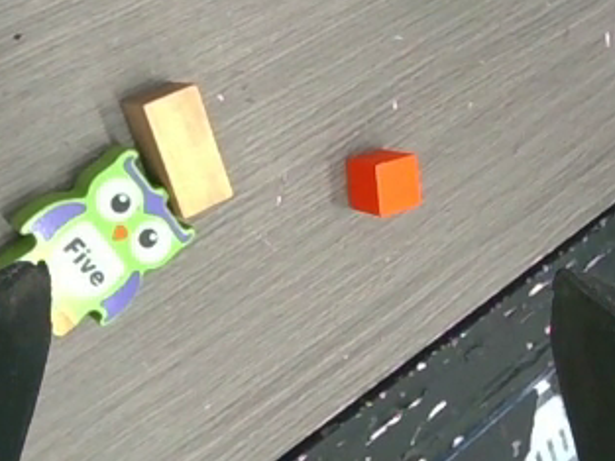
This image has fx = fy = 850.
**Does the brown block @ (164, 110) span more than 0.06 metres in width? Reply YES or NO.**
NO

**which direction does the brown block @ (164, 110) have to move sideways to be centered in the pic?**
Right

